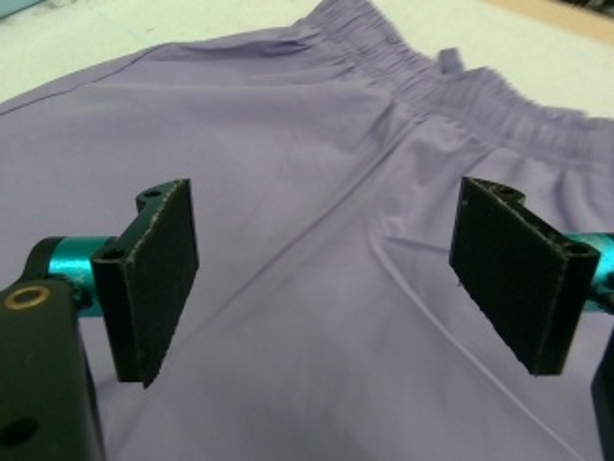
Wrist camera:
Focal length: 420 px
| camera-to-spot at 58,204 distance | 208 mm |
| nearer of the spot at 484,358 and the gathered waistband at 499,106 | The spot at 484,358 |
| d_depth(the spot at 505,48, the spot at 141,175) | 69 mm |
